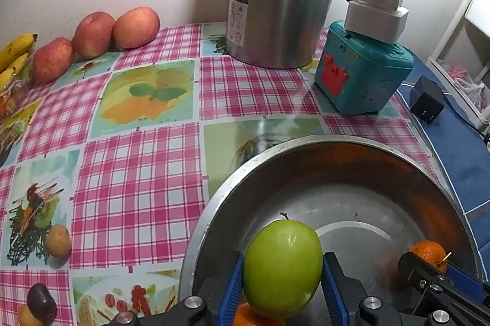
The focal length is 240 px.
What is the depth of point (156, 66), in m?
0.228
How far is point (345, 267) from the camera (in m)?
0.162
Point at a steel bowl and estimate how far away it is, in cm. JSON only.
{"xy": [368, 201], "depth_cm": 18.8}
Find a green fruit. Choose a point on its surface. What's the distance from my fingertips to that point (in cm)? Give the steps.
Where the fingertips would meet: at (279, 257), depth ≈ 13.1 cm
Green fruit: at (283, 262), depth ≈ 9.6 cm
Ahead = object depth − fingertip depth = 9.6 − 13.1 = -3.5 cm
Right of the fingertips ≈ 0.2 cm
Down from the fingertips ≈ -0.7 cm
Distance = √(ahead² + right² + down²) = √((-3.5)² + 0.2² + (-0.7)²) = 3.6 cm
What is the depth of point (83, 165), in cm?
15.7
